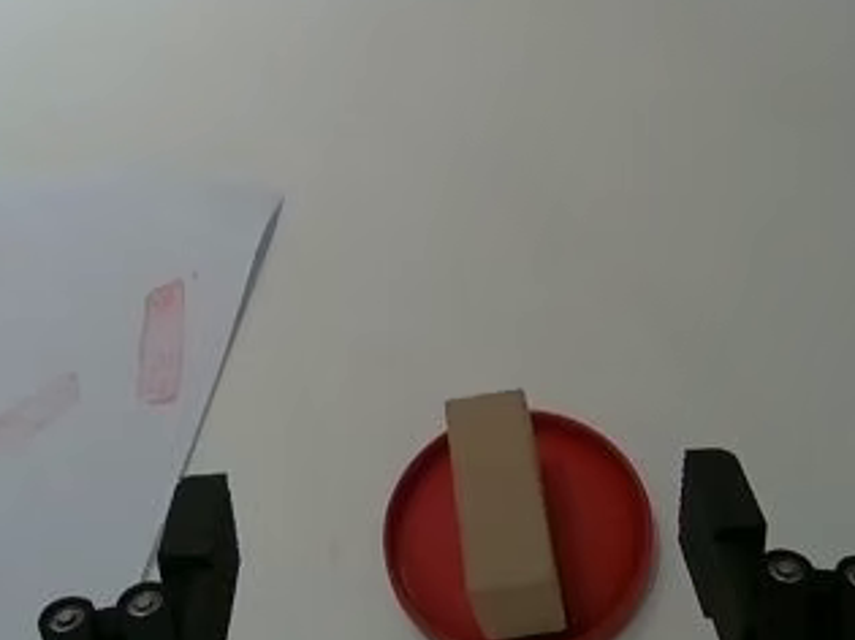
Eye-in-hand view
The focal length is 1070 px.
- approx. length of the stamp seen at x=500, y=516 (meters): 0.053
